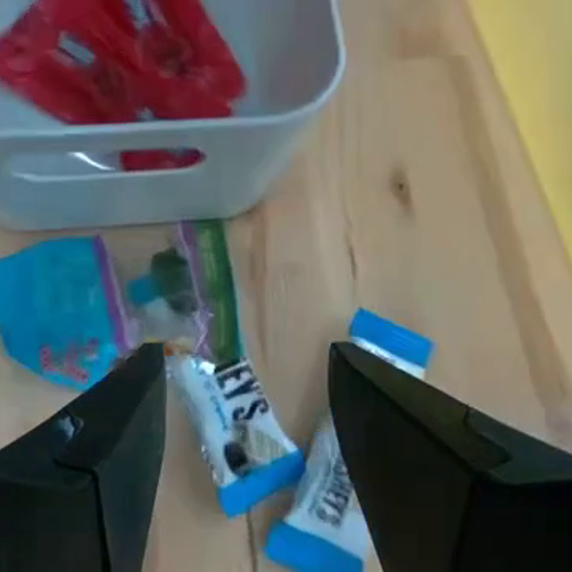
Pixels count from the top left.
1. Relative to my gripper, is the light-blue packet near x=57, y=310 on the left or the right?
left
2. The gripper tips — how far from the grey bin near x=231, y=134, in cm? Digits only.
6.7
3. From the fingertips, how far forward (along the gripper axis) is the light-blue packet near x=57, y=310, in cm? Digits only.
7.8
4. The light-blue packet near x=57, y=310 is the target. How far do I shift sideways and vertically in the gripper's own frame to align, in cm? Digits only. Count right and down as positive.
[-6.7, 2.1]
